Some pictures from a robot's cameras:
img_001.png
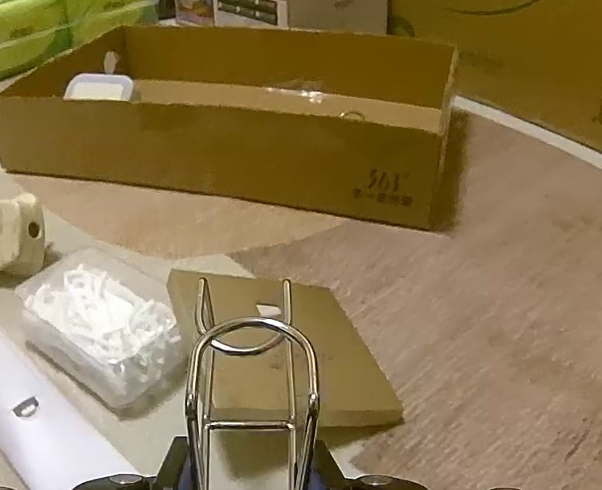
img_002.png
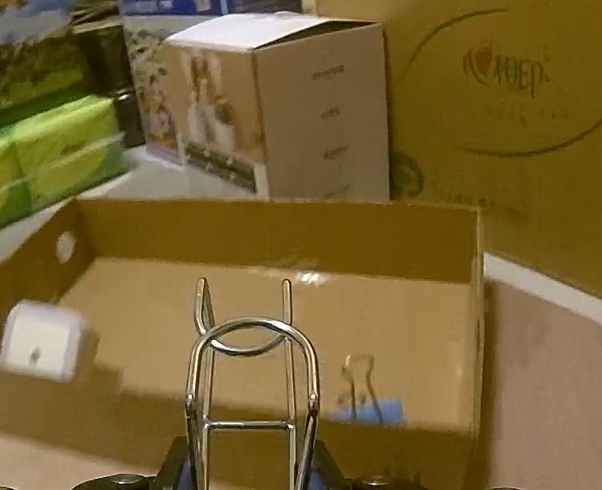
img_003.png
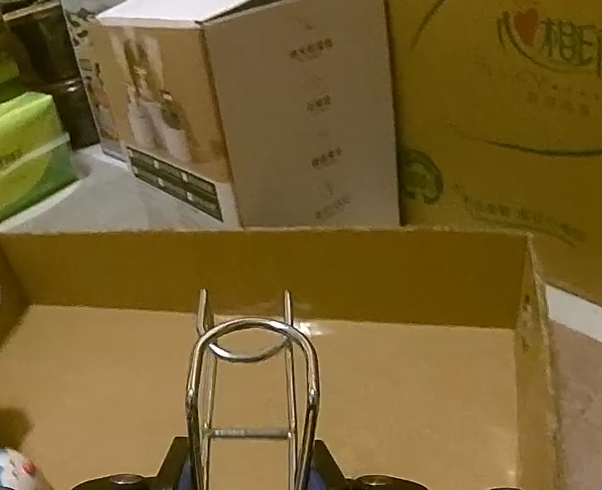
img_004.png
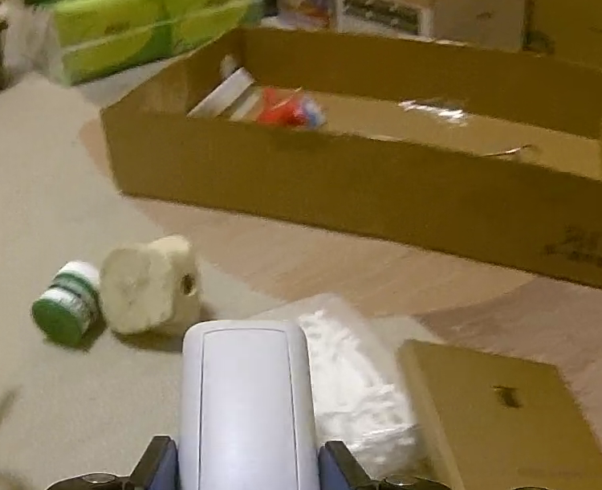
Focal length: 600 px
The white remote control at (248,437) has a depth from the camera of 0.133 meters.
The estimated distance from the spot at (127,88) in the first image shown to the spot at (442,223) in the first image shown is 0.247 meters.
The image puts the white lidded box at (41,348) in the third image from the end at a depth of 0.332 meters.
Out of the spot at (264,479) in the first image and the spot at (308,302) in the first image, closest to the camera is the spot at (264,479) in the first image.
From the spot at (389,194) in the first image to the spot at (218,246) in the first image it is 0.108 meters.
